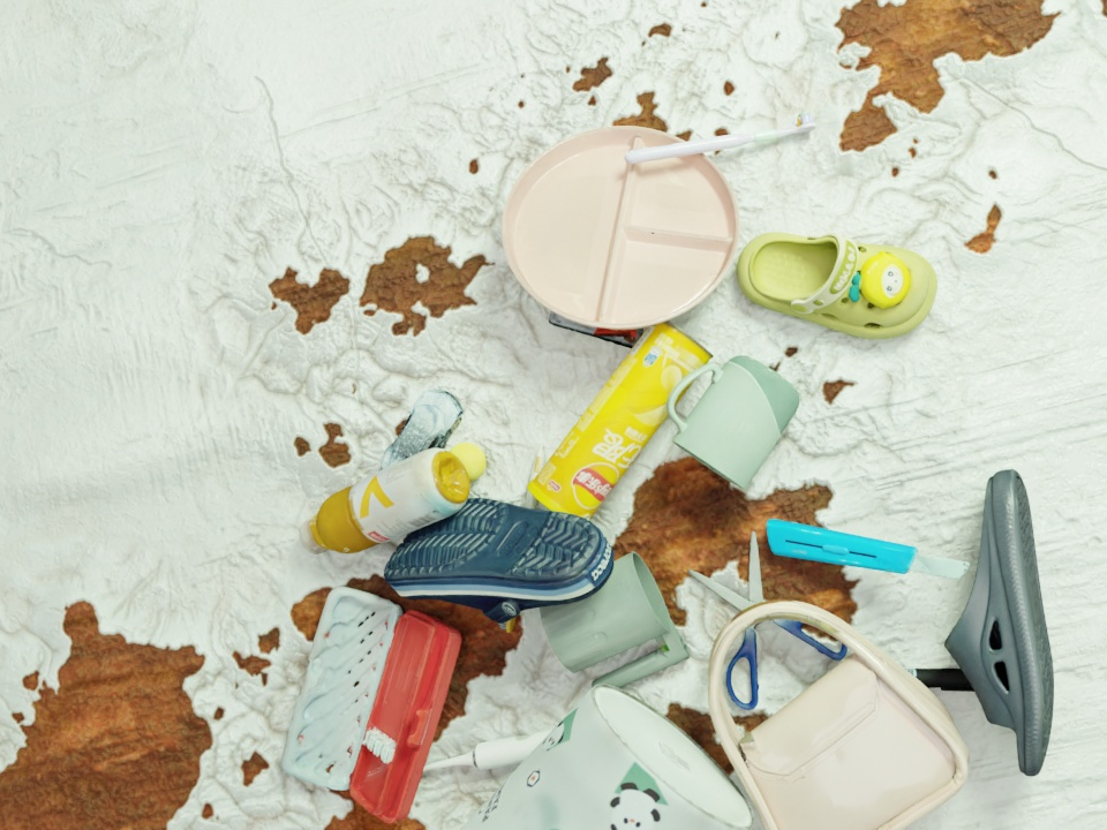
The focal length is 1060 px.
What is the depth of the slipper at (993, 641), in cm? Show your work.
Edges: (993, 475), (1036, 775)
True size across the line of sight ≈ 27.5 cm
Apparent size = √((1036 − 993)² + (775 − 475)²) = 303 px
Depth = focal length × true size / apparent size = 1060 × 27.5 / 303 = 96.2 cm
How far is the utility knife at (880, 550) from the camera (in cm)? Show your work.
Edges: (766, 535), (965, 571)
True size across the line of sight ≈ 18.7 cm
Apparent size = √((965 − 766)² + (571 − 535)²) = 202 px
Depth = focal length × true size / apparent size = 1060 × 18.7 / 202 = 98.1 cm
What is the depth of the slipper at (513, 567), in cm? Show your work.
Edges: (399, 544), (605, 580)
True size across the line of sight ≈ 19.9 cm
Apparent size = √((605 − 399)² + (580 − 544)²) = 209 px
Depth = focal length × true size / apparent size = 1060 × 19.9 / 209 = 100.9 cm
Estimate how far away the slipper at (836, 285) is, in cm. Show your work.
Edges: (736, 266), (933, 304)
True size across the line of sight ≈ 18.9 cm
Apparent size = √((933 − 736)² + (304 − 266)²) = 201 px
Depth = focal length × true size / apparent size = 1060 × 18.9 / 201 = 99.7 cm
